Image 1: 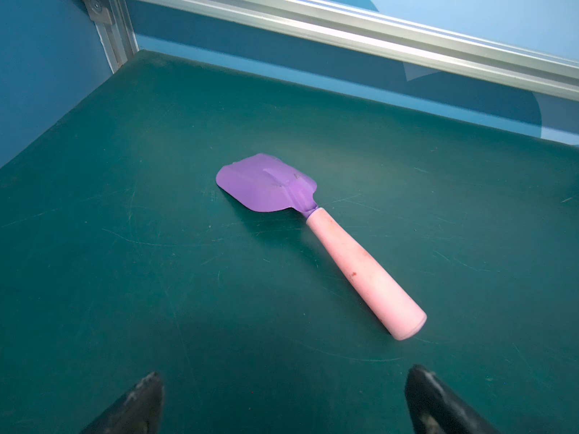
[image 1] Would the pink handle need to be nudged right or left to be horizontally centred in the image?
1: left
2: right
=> 1
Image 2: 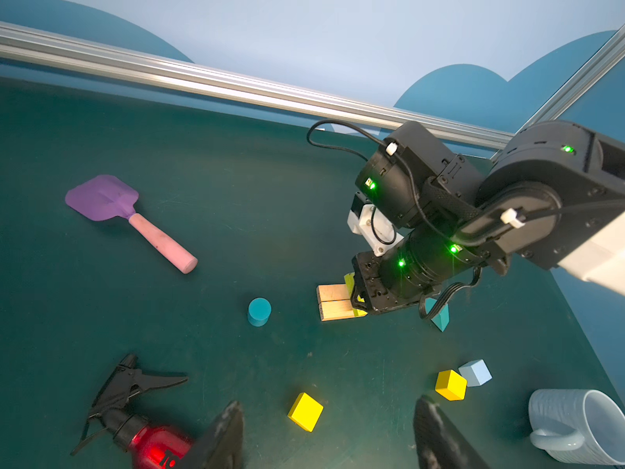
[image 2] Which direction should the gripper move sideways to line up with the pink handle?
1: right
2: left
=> 2
